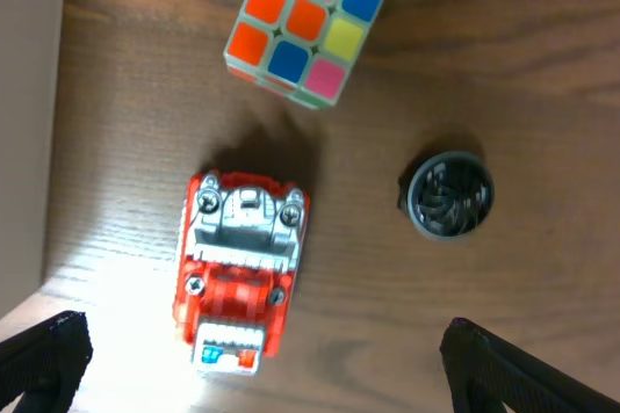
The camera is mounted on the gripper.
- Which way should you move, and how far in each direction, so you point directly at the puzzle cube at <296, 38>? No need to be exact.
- 1 cm right and 7 cm up
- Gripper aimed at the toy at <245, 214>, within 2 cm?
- Yep
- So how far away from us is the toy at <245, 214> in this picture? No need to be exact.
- Roughly 18 cm
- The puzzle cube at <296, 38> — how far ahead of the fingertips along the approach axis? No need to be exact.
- Roughly 11 cm
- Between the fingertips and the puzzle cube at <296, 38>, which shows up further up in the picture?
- The puzzle cube at <296, 38>
